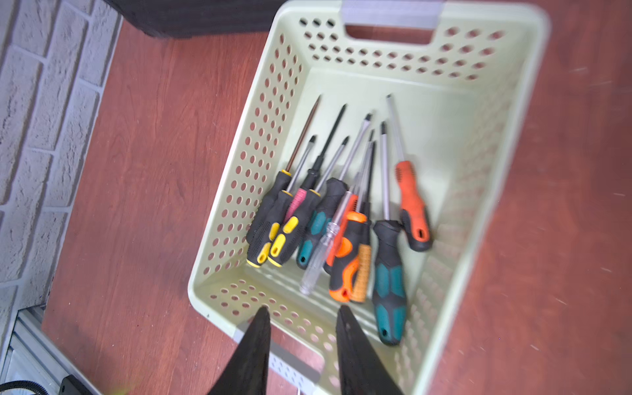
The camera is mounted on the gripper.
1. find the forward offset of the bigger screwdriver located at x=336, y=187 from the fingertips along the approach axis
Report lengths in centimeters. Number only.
15.8
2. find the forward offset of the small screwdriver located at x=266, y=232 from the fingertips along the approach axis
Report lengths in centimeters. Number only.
13.8
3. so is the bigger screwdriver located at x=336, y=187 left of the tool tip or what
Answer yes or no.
No.
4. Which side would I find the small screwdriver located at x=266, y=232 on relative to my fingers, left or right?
left
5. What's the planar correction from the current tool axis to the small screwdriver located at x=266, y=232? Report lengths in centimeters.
left 4.6, down 5.5
